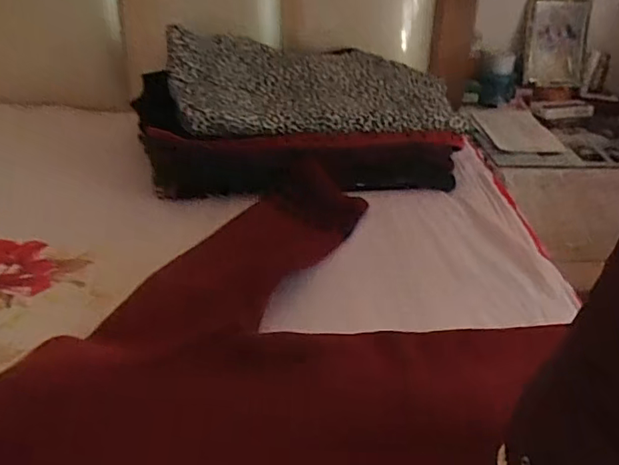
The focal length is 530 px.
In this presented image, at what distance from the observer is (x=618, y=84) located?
1251 mm

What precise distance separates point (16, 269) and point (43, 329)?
0.371 feet

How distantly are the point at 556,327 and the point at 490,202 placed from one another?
11.32 inches

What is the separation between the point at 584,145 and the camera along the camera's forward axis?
3.565 ft

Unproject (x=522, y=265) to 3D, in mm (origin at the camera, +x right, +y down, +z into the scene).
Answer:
(281, 44, 704)

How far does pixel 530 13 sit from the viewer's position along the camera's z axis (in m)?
1.216

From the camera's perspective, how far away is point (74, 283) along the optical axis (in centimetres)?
62.2

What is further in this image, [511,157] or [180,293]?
[511,157]

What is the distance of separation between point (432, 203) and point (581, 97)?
0.648 metres

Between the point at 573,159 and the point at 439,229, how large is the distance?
438mm

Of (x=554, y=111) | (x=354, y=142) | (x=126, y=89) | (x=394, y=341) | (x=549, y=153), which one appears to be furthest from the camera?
(x=554, y=111)

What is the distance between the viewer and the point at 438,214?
77.2 centimetres

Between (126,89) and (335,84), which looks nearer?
(335,84)

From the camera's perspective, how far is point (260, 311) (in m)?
0.556

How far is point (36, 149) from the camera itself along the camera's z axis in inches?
41.05

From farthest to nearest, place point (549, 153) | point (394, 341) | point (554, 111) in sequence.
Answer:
1. point (554, 111)
2. point (549, 153)
3. point (394, 341)

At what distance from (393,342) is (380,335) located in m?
0.015

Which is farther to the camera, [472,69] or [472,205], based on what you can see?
[472,69]

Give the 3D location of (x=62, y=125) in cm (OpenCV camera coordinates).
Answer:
(-46.9, -20.4, 100.5)

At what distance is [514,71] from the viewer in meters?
1.185

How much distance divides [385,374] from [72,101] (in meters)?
0.782

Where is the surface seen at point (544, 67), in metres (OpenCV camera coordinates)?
(0.536, -0.375, 1.203)

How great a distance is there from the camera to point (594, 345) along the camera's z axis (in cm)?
23.1
